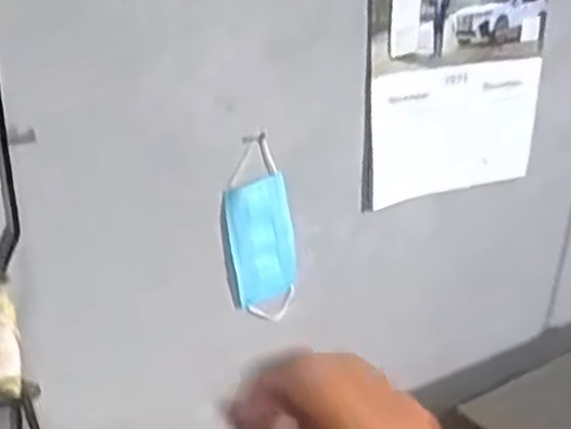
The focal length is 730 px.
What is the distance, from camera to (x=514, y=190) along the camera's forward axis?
1.36 m

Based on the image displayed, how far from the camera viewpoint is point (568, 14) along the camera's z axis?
1.30m

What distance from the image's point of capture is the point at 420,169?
3.573ft

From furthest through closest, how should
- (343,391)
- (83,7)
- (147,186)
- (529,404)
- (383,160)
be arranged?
1. (529,404)
2. (383,160)
3. (147,186)
4. (83,7)
5. (343,391)

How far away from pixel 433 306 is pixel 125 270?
675mm

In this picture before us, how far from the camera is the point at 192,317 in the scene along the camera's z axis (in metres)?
1.00

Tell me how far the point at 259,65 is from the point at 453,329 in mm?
713

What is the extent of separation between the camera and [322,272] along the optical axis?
41.70 inches

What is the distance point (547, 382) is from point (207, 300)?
0.69 meters

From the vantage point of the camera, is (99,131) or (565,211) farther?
(565,211)

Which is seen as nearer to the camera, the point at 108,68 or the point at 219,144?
the point at 108,68

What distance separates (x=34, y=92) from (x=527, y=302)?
3.219 feet

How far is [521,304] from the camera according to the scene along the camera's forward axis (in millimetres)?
1400

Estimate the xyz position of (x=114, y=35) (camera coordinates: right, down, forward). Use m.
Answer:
(-0.196, -0.202, 0.849)

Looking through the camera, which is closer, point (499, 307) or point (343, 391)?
point (343, 391)

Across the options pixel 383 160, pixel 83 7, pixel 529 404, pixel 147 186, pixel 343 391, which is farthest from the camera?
pixel 529 404

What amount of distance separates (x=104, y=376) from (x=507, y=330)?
2.652 feet

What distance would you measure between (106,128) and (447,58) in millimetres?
489

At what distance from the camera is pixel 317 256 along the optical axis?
1.05 metres

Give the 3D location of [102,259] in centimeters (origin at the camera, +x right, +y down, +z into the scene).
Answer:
(-23.6, 5.8, 93.1)

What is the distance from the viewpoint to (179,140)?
36.65 inches

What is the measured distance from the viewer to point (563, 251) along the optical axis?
1386mm

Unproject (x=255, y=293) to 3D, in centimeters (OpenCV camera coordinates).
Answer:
(-4.1, 10.9, 98.9)
